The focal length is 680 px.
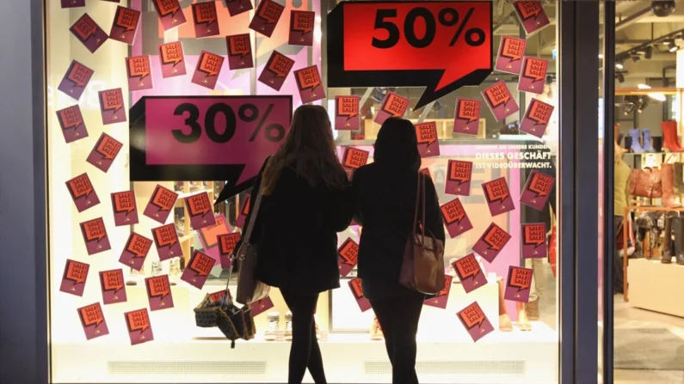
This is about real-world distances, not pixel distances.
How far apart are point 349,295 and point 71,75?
2153 millimetres

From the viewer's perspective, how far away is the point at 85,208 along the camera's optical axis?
4.11 metres

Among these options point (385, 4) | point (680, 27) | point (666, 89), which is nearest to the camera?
point (385, 4)

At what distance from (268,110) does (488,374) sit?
82.4 inches

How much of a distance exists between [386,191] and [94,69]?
2043 mm

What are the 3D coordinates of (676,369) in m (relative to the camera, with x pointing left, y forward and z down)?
(-2.30, 4.68, 1.22)

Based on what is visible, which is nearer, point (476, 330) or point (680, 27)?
point (476, 330)

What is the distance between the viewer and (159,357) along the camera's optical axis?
4203 millimetres

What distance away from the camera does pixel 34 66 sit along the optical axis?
151 inches

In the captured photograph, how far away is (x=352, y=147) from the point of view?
4172 millimetres

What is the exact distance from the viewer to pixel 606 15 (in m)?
3.89

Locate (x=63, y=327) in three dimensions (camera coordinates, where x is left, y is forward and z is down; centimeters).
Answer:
(170, 415, 83)

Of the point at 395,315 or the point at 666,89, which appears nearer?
the point at 395,315

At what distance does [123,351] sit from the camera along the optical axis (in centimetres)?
420

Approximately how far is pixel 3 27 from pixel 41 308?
1607mm

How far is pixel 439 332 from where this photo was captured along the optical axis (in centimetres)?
427

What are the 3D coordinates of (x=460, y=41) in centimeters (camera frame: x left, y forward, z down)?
(-70, 404, -89)

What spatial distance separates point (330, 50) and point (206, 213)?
1233 mm

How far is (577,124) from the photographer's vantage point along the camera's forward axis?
12.8ft

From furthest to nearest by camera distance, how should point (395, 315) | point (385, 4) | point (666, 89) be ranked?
point (666, 89) → point (385, 4) → point (395, 315)

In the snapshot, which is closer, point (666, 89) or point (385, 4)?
point (385, 4)

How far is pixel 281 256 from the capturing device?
3.20m

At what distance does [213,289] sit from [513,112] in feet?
6.99
